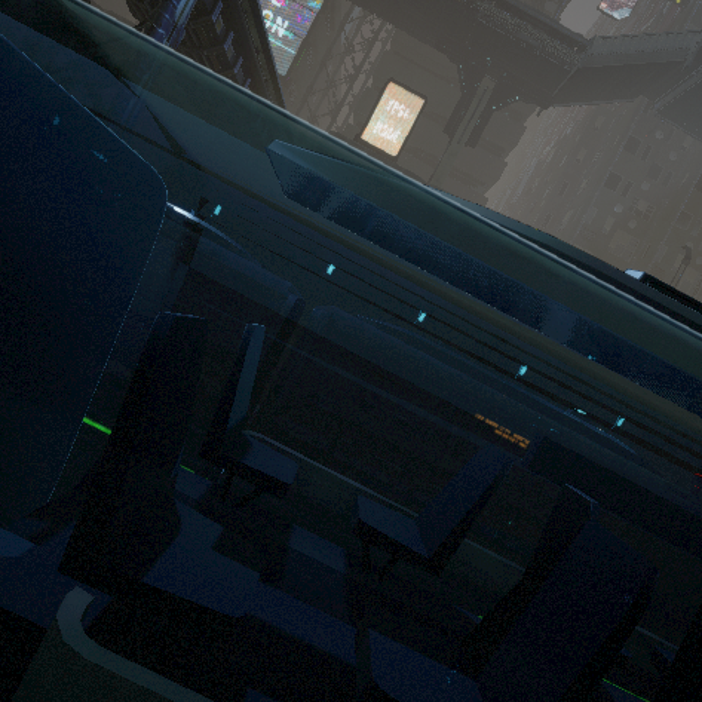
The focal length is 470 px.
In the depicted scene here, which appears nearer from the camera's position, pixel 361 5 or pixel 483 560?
pixel 483 560

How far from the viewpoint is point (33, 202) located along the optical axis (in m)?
1.94

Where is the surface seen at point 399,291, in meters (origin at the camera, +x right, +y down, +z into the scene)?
(2.63, -3.17, 25.31)

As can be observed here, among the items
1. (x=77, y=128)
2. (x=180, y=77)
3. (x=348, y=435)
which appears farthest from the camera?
(x=348, y=435)

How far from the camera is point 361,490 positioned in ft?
10.5

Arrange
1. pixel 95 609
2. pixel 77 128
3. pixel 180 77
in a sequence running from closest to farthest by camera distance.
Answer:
pixel 95 609
pixel 77 128
pixel 180 77

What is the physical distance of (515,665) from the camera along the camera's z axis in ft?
4.94

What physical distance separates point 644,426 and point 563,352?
6097 mm

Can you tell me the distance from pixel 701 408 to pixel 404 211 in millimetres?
1749

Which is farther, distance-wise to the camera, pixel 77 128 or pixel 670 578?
pixel 670 578

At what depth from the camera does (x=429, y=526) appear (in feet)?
9.06

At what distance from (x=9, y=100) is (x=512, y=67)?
3279 cm

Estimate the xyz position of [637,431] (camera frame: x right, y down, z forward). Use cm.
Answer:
(1563, 436, 2572)

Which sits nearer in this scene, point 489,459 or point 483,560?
point 489,459

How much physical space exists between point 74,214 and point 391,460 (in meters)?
22.7

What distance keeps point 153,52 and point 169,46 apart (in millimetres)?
832

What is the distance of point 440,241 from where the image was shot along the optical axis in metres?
1.79

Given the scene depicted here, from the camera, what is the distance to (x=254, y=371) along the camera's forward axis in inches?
113

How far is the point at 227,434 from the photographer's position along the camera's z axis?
253cm

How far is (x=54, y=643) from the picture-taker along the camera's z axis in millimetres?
1037

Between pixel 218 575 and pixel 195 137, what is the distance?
89.3ft

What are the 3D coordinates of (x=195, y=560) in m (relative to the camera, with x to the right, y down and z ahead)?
(-0.48, 0.65, 1.48)

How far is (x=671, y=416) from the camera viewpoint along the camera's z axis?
2549 centimetres
